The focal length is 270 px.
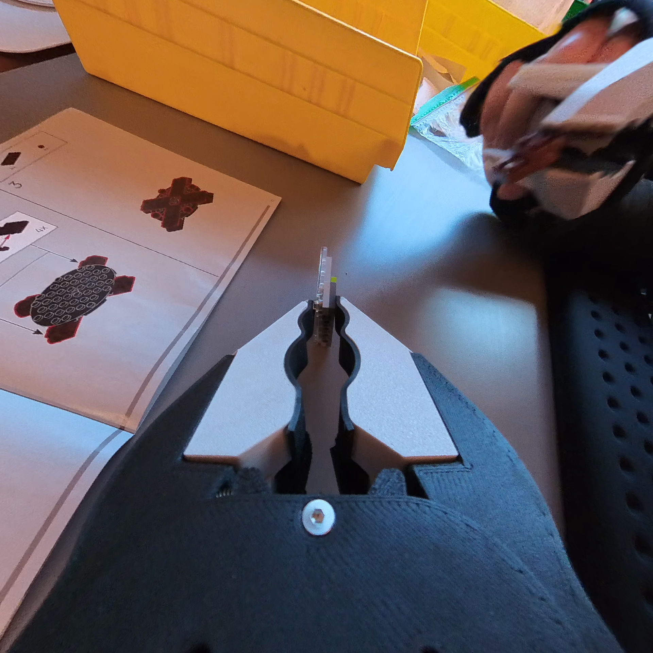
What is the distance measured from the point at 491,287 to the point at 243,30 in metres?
0.278

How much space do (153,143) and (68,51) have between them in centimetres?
14.2

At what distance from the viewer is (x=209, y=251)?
0.189 metres

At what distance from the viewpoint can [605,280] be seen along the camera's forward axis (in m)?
0.274

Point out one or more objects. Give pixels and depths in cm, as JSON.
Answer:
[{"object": "small brick assembly", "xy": [325, 297], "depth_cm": 14.0}, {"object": "instruction sheet", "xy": [116, 254], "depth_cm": 16.9}]

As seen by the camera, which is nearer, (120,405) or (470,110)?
(120,405)

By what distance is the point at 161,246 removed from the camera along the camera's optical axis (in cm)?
18.0

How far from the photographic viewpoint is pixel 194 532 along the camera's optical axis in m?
0.048

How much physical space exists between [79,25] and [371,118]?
0.236 metres

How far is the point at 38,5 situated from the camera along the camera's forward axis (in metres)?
0.260

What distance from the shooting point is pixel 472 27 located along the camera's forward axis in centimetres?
40.0

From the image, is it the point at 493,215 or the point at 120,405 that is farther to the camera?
the point at 493,215

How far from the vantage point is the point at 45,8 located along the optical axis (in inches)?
10.33

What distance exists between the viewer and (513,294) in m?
0.257

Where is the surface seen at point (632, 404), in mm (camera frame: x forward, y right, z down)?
(199, 223, 57)

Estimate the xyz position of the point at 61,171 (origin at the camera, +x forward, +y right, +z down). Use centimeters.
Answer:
(18.6, -18.0, -10.5)

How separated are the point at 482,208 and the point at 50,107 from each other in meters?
0.408
